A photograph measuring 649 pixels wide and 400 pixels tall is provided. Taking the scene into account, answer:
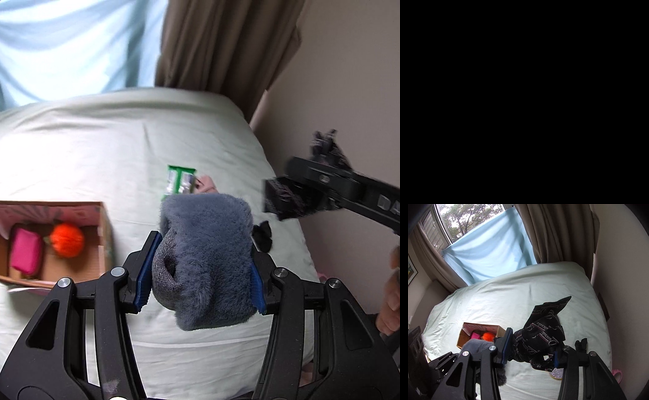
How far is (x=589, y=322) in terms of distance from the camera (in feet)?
1.22

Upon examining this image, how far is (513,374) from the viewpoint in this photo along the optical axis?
343 millimetres

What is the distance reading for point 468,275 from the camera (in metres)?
1.15

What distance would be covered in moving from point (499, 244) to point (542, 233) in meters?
0.50

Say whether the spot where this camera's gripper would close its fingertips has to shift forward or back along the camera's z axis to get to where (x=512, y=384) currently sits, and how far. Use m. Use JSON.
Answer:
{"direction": "forward", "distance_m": 0.183}

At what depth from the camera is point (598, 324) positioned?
1.132 ft

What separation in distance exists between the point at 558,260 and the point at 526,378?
0.86m

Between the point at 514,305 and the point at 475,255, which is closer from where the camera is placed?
the point at 514,305

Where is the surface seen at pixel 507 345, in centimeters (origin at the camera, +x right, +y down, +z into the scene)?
(-2.1, 3.8, 8.7)

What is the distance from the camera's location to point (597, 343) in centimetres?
30.3

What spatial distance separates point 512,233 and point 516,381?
111.7 centimetres

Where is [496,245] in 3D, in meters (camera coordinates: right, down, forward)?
(-0.334, -0.654, 0.781)

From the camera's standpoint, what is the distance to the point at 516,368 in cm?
35.8

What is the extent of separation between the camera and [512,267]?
102.7 cm

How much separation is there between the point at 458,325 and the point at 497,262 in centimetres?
79.9

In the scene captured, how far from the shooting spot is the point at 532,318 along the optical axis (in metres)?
0.10

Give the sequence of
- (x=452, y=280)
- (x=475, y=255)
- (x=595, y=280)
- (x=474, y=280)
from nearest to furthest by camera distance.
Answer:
1. (x=595, y=280)
2. (x=475, y=255)
3. (x=452, y=280)
4. (x=474, y=280)

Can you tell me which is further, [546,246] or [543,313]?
[546,246]

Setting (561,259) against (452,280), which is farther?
(452,280)

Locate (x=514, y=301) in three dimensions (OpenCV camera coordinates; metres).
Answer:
(-0.092, -0.041, 0.608)

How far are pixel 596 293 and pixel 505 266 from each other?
1.04m

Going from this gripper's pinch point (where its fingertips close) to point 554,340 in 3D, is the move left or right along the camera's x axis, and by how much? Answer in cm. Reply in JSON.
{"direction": "right", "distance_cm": 2.4}

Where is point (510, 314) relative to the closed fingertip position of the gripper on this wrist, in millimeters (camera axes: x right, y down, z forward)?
(-108, 11, 422)

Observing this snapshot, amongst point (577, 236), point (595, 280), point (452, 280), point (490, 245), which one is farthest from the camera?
point (452, 280)

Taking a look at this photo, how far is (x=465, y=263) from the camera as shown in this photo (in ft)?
3.09

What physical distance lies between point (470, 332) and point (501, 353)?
618 mm

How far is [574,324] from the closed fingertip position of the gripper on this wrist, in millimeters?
348
